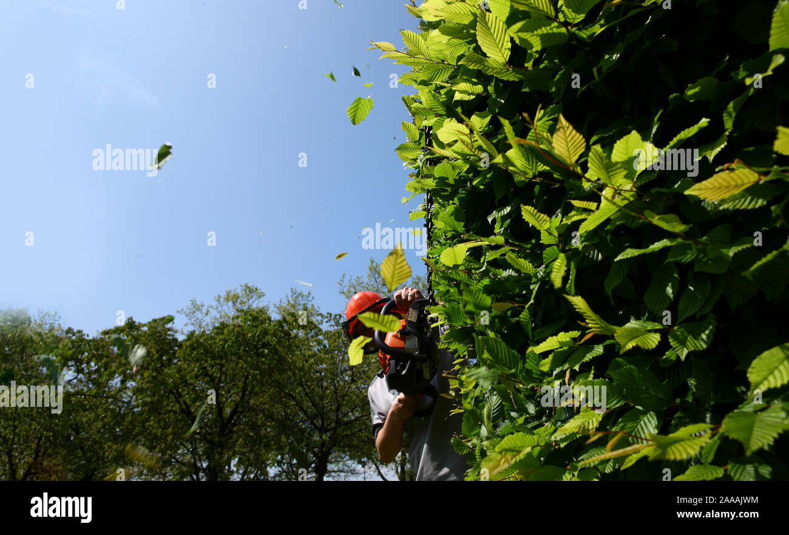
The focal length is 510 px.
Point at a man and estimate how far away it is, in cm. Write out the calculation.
Location: (405, 405)
Edge pixels: (365, 292), (438, 480)
Apparent size = √((438 − 365)² + (480 − 292)²) = 202 px
Real size ≈ 106.2 cm
Depth = focal length × real size ÷ apparent size = 510 × 106.2 ÷ 202 = 268.1 cm
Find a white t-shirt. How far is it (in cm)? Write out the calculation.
Location: (425, 427)
Edge pixels: (384, 377), (454, 480)
Apparent size = √((454 − 384)² + (480 − 377)²) = 125 px
Real size ≈ 63.6 cm
Depth = focal length × real size ÷ apparent size = 510 × 63.6 ÷ 125 = 259.5 cm
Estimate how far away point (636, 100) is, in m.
1.413
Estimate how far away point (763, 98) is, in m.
1.181
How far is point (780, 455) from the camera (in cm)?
109.1
